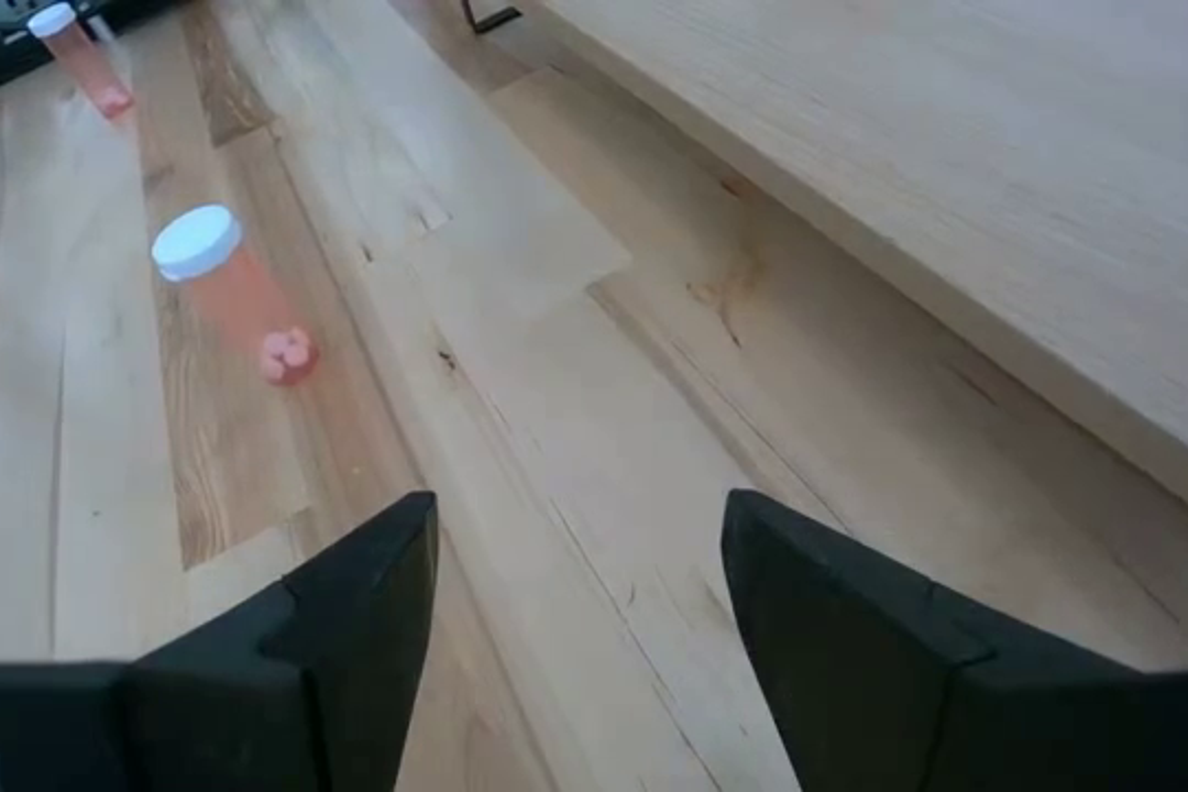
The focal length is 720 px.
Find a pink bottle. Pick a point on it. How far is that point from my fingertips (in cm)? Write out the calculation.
Where the fingertips would meet: pixel (589, 518), depth ≈ 10.9 cm
Pink bottle: pixel (205, 260), depth ≈ 21.6 cm
Forward = object depth - fingertip depth = 21.6 - 10.9 = 10.7 cm
Right of the fingertips ≈ -10.6 cm
Down from the fingertips ≈ -6.0 cm
Straight-line distance = √(forward² + right² + down²) = √(10.7² + (-10.6)² + (-6.0)²) = 16.2 cm
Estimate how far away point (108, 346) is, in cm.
30.6
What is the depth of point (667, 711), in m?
0.157
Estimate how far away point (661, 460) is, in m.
0.197
